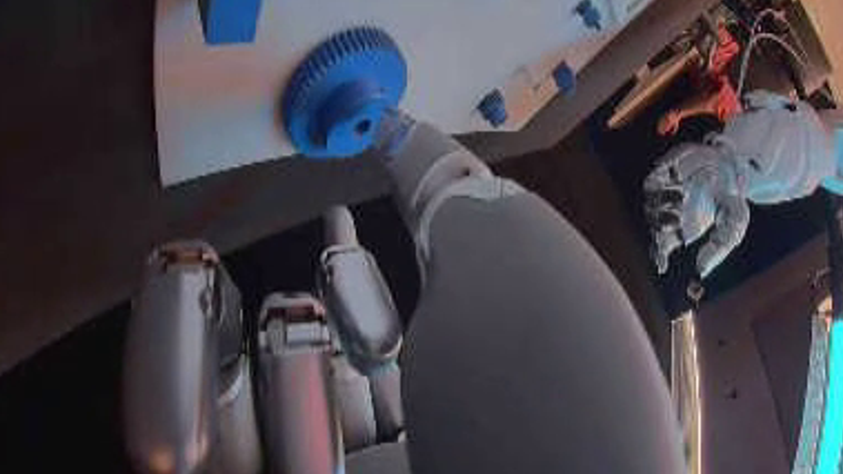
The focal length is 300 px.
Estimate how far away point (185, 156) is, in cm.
9.9
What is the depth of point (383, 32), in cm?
11.3
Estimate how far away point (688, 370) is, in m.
1.68
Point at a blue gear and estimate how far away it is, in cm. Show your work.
Pixel: (343, 90)
Edge pixels: (301, 152), (385, 32)
Apparent size = sqrt((385 - 301)**2 + (152 - 32)**2) = 146 px
Real size ~ 5.6 cm
Depth = focal length * real size / apparent size = 300 * 5.6 / 146 = 11.5 cm
